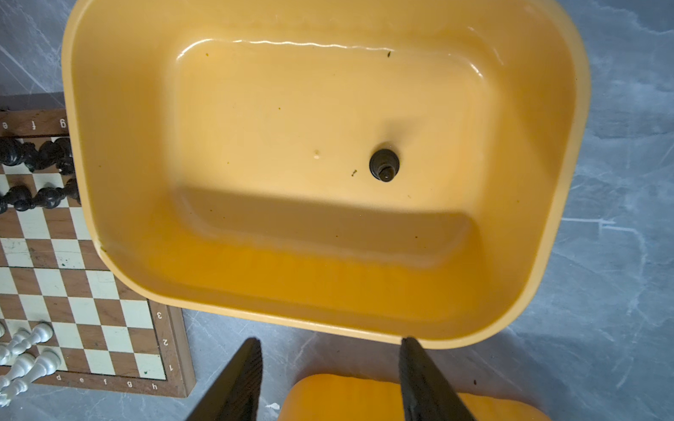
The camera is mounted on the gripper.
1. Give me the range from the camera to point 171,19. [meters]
0.157 m
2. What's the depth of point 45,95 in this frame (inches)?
8.3 in
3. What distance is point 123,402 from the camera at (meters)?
0.304 m
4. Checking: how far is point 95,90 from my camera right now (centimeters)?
14.9 cm
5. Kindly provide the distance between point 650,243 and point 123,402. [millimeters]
467 mm
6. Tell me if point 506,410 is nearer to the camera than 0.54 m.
yep
